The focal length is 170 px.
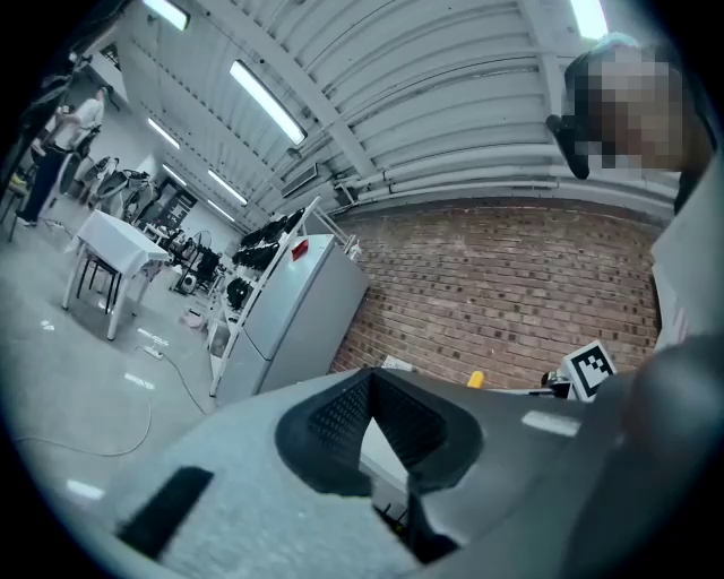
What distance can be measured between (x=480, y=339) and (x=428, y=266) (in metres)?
0.648

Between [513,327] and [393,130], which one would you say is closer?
[513,327]

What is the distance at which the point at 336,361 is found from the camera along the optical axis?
129.0cm

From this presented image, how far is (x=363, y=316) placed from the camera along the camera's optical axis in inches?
53.89

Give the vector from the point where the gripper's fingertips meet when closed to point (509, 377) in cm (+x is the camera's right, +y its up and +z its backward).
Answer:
(73.0, -42.1, -54.9)

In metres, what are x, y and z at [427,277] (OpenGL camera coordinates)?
(0.455, 0.055, -1.226)

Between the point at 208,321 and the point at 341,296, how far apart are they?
197.9 centimetres

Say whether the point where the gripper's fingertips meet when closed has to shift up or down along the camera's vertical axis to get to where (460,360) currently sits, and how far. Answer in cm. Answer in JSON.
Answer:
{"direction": "down", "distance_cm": 37.1}

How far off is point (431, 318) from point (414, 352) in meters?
0.245

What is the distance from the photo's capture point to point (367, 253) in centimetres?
173.7

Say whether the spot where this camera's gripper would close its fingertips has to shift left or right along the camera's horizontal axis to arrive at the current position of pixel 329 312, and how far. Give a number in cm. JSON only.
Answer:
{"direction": "left", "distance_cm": 25.3}

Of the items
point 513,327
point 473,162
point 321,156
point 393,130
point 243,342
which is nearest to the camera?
point 513,327

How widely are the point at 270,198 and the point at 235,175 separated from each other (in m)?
1.024

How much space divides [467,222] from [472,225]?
59mm

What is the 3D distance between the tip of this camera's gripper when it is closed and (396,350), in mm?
1065

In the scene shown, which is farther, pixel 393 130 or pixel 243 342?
pixel 393 130

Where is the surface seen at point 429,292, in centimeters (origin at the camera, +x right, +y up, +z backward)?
(44.8, -5.2, -116.0)

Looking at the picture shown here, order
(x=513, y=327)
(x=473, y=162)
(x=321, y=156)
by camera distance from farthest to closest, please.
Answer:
(x=321, y=156) → (x=473, y=162) → (x=513, y=327)

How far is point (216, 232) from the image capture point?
14.221 ft

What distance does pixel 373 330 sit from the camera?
125.2 cm

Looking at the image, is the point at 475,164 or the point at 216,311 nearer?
the point at 475,164

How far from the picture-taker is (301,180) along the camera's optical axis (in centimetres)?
221.9

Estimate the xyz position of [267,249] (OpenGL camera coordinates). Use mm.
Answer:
(-827, 301, -1308)

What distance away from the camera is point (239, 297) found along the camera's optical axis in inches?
50.95

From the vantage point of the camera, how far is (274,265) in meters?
1.286

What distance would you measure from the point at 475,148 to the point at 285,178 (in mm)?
2977

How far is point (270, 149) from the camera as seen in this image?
211.5 cm
